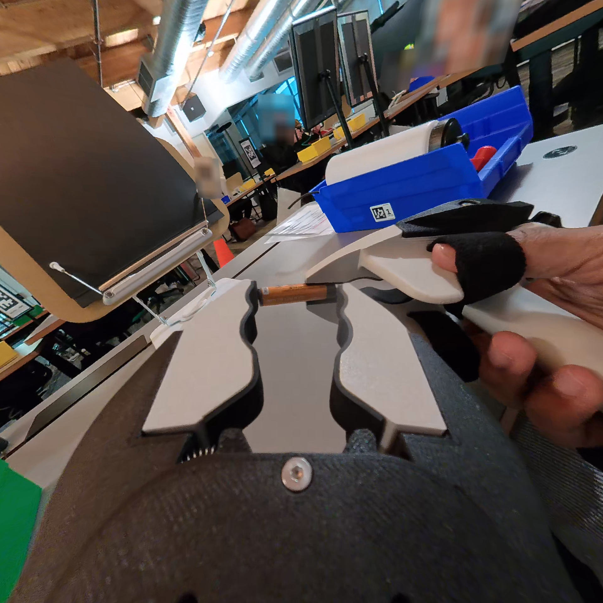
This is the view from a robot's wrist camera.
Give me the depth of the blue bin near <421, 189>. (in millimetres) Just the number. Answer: 360
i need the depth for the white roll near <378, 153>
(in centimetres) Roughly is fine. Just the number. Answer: 38
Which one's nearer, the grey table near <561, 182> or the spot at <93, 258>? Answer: grey table near <561, 182>
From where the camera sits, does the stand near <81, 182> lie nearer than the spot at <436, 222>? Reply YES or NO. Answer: NO.
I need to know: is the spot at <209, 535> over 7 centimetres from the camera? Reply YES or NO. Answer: NO.
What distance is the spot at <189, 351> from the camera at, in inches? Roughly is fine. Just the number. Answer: 3
